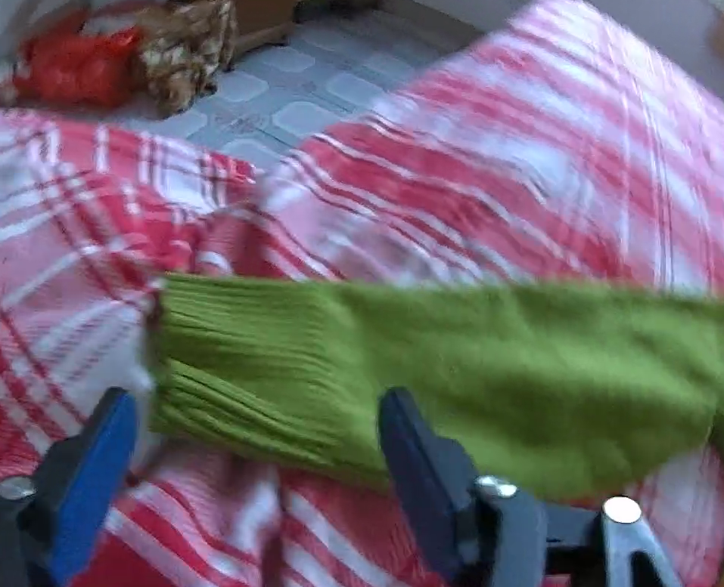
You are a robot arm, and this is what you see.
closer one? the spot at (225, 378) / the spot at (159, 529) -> The spot at (159, 529).
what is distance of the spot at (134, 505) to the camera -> 116 mm.
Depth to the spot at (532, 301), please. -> 224 mm.
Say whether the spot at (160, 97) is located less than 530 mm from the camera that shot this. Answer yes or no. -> No.
